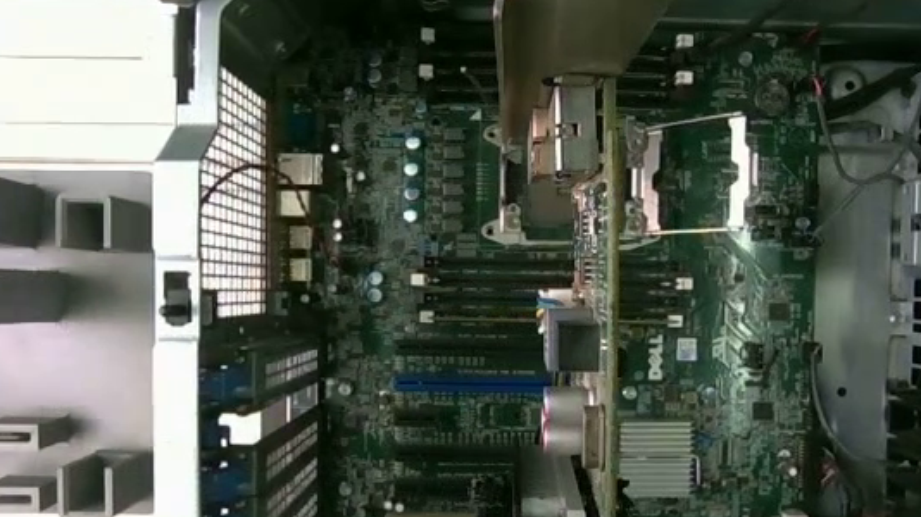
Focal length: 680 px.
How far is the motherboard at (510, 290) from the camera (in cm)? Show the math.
Physical size ≈ 29.9 cm
Endpoints: (298, 295), (813, 284)
Size in the image = sqrt((813 - 298)^2 + (295 - 284)^2) = 515 px
Distance from the camera = focal length * physical size / size in the image = 680 * 29.9 / 515 = 39.5 cm
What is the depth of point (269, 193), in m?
0.36
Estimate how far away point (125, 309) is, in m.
0.41
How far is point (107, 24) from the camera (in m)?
0.41
